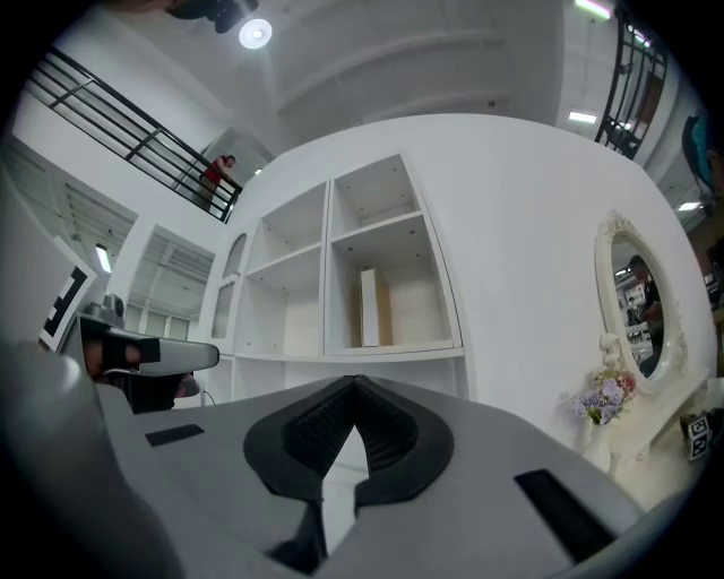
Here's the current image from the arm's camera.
Give a pixel on the upright book, and its distance along the optical axis in inches.
(x=371, y=305), 17.5 inches
